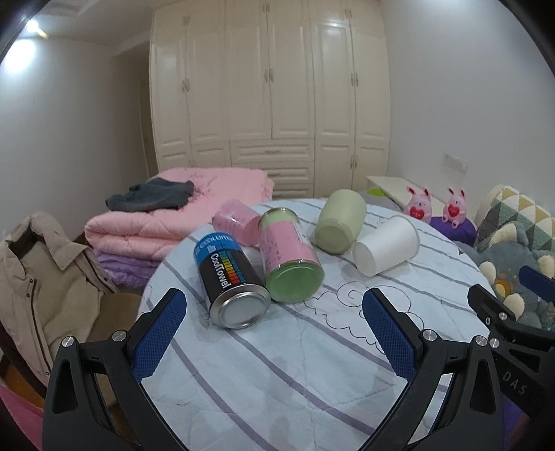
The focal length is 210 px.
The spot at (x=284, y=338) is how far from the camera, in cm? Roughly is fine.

Somewhere near 20 centimetres.

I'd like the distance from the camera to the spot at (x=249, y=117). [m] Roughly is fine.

Roughly 1.76 metres from the viewpoint.

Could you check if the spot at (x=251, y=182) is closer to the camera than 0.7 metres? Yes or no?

no

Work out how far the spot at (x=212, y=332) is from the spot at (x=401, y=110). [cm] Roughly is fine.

Around 214 centimetres, point to point.

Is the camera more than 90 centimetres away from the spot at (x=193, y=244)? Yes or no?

no

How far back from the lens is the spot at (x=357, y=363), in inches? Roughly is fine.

I'd say 6 inches.

